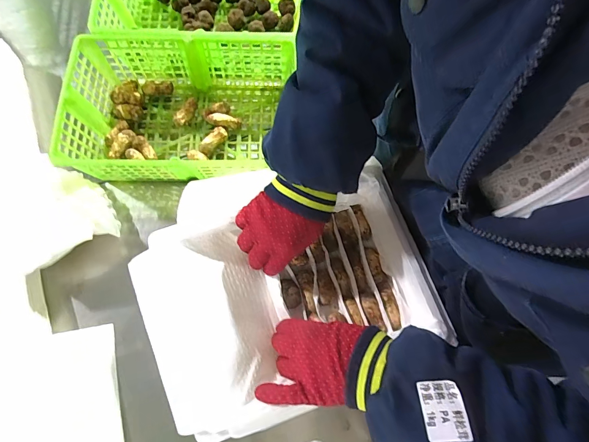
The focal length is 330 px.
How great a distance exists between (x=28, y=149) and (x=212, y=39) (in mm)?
319

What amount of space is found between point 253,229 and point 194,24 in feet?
1.481

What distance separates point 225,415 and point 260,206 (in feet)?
0.740

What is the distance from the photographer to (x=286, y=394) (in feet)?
1.109

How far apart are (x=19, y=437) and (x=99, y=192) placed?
13.21 inches

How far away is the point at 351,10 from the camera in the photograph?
0.968ft

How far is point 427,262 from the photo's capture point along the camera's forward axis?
39.6 cm

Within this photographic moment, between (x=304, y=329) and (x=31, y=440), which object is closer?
(x=304, y=329)

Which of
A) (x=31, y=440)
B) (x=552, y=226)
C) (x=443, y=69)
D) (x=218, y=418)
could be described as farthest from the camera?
(x=31, y=440)

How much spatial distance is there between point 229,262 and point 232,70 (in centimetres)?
34.5

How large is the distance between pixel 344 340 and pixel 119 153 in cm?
45.2

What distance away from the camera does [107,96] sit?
0.557 meters

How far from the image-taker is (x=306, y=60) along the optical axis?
0.315m

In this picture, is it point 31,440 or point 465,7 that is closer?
point 465,7

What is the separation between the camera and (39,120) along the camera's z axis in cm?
58.1

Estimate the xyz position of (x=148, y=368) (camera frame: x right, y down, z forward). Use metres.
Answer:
(-0.212, 0.215, 0.477)

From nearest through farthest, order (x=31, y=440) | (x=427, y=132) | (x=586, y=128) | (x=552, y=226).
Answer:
1. (x=552, y=226)
2. (x=586, y=128)
3. (x=427, y=132)
4. (x=31, y=440)

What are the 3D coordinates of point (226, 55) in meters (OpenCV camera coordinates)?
(-0.112, -0.271, 0.534)

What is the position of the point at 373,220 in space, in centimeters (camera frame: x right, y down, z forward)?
(10.5, -0.1, 43.9)

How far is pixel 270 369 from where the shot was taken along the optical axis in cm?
39.7

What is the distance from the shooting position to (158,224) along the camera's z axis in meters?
0.521

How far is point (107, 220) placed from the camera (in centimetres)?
50.6
